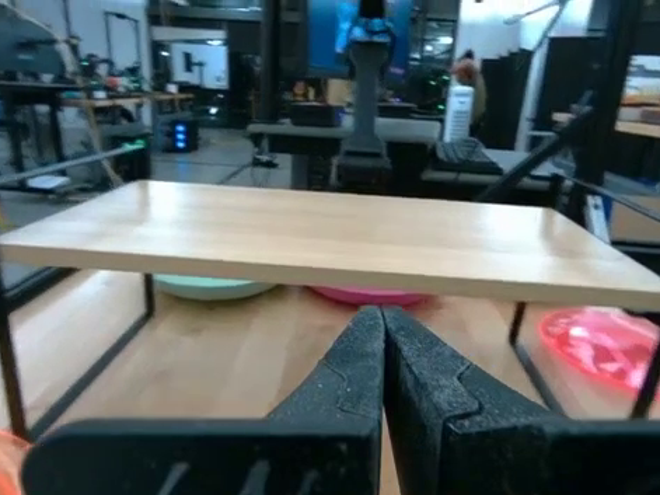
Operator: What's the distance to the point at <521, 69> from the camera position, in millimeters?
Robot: 3900
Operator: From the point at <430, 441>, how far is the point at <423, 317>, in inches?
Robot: 18.6
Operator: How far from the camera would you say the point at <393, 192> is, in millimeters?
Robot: 1102
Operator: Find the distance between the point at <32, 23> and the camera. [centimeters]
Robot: 380.3
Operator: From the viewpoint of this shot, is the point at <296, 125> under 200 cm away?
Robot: yes
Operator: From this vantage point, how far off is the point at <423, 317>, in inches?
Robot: 20.7
